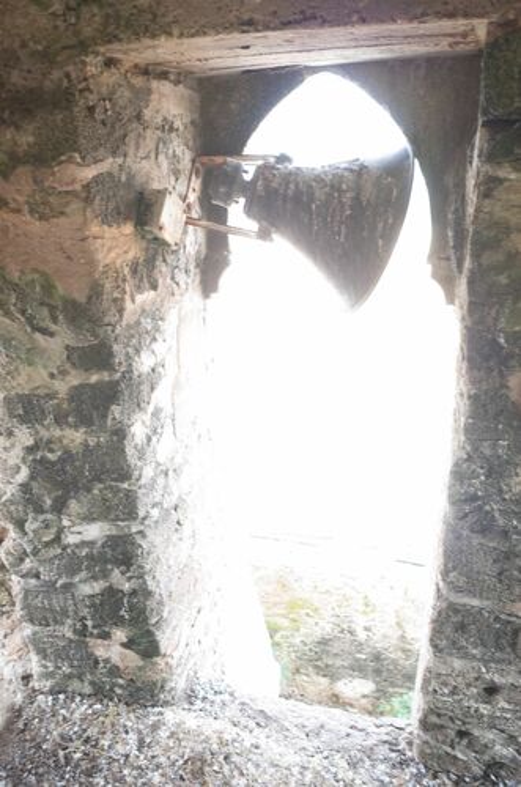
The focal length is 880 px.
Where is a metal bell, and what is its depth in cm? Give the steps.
Position in the image: (337, 214)
Opposite edges: (246, 192), (399, 230)
Span in the image = √((399 − 246)² + (230 − 192)²) = 158 px
True span ≈ 43.4 cm
Depth = focal length × true span / span in the image = 880 × 43.4 / 158 = 241.7 cm
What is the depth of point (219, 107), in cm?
254.9
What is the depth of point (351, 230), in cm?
243.0
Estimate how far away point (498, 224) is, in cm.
205.4
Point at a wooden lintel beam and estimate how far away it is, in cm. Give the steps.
Position in the image: (306, 48)
Opposite edges: (104, 51), (485, 35)
Span in the image = √((485 − 104)² + (51 − 35)²) = 381 px
True span ≈ 92.1 cm
Depth = focal length × true span / span in the image = 880 × 92.1 / 381 = 212.7 cm
